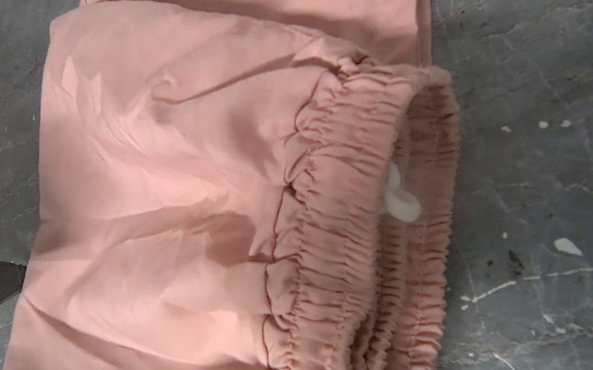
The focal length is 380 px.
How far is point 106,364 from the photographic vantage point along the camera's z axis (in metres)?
0.203

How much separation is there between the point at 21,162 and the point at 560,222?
14.48 inches

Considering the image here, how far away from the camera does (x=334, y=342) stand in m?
0.125

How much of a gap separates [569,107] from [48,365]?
0.305 m

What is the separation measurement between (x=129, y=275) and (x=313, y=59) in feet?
0.437

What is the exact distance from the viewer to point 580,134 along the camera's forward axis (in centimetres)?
14.9

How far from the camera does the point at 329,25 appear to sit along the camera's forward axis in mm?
194

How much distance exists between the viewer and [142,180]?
20.9 cm

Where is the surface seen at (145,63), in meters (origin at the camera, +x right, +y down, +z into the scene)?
(-0.076, -0.056, 0.195)

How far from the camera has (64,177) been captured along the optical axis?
0.822ft

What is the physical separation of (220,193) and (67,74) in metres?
0.132

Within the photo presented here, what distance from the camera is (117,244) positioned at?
0.687ft

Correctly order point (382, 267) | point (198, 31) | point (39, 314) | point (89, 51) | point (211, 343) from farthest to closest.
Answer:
point (39, 314), point (89, 51), point (198, 31), point (211, 343), point (382, 267)

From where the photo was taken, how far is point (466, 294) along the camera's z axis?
156 millimetres

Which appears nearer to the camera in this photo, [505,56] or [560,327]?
[560,327]

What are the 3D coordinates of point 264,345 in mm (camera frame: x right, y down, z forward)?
(-12, 56, 136)

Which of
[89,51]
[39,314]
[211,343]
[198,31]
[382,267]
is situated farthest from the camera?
[39,314]

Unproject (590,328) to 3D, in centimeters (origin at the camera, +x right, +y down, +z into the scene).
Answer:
(11.0, 5.1, 13.6)

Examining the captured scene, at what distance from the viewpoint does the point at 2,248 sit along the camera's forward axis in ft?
1.004

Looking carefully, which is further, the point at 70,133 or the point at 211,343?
the point at 70,133

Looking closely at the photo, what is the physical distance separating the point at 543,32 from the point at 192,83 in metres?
0.152

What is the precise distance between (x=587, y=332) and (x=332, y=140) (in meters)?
0.117

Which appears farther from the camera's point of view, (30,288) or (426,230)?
(30,288)
